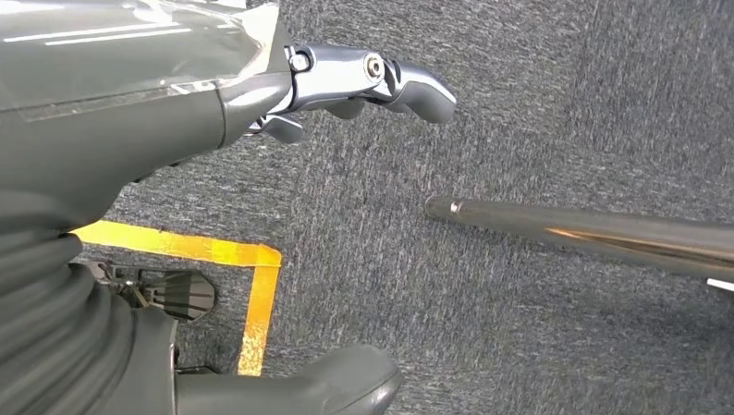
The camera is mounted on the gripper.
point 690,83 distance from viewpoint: 154 mm
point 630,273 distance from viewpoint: 170 mm
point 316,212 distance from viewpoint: 136 mm
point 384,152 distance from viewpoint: 136 mm
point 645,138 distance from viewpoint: 156 mm
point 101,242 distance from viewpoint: 124 mm
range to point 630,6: 141 mm
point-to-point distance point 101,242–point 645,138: 198 mm
